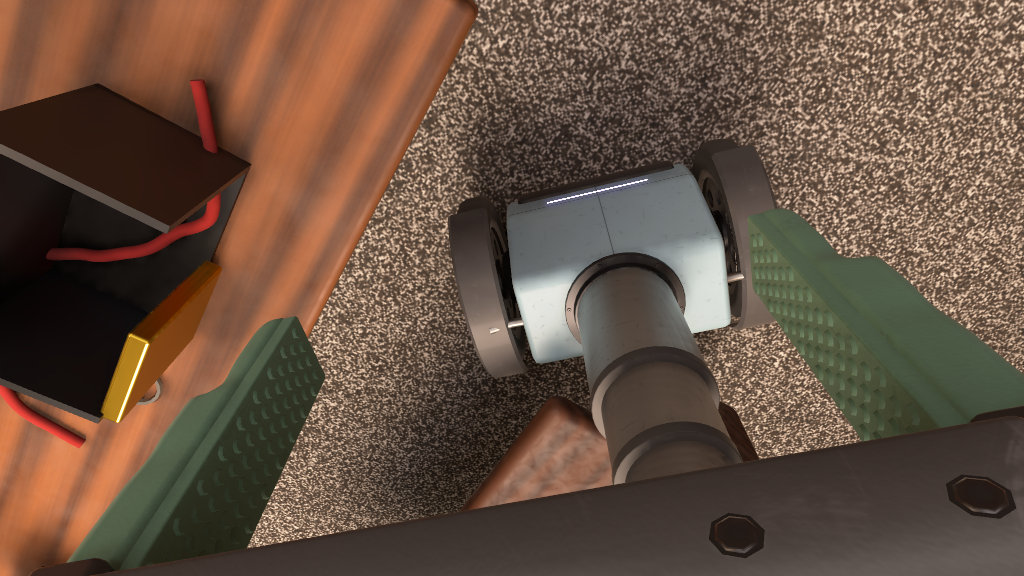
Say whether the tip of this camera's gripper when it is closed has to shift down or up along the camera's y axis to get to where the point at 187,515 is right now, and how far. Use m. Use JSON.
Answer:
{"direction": "down", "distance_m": 0.034}

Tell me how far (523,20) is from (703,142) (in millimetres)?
436

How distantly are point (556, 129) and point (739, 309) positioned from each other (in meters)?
0.50

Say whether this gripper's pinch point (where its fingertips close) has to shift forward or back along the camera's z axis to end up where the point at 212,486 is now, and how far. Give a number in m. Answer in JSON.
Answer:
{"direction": "back", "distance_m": 0.043}

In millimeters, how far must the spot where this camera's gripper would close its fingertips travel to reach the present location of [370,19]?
360

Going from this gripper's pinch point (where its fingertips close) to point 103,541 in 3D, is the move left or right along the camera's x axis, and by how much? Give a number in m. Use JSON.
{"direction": "left", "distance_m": 0.066}

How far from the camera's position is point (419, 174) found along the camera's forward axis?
4.251 feet

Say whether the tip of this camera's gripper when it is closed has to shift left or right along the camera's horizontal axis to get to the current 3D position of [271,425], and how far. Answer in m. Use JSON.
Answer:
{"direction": "left", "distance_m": 0.054}

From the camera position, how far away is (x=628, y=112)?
4.043 ft

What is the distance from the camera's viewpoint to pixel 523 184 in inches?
51.34

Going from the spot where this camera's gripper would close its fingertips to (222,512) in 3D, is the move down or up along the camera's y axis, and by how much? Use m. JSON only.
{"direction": "down", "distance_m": 0.037}

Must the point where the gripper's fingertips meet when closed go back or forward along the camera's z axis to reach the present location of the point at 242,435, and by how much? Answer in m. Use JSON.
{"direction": "back", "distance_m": 0.031}

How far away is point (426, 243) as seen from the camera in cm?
137.0

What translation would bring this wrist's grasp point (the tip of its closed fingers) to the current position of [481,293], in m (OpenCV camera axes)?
(-0.054, 0.006, 0.883)

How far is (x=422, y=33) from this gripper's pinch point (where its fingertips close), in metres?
0.35

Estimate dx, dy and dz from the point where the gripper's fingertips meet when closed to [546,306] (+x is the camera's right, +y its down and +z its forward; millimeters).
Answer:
(55, 27, 865)

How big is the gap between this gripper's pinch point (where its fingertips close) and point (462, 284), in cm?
89.0

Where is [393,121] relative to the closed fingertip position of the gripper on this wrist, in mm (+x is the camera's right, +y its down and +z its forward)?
(-93, -131, 319)

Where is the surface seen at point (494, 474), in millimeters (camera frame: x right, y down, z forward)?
(-30, 316, 1041)

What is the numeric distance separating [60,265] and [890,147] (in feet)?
4.60
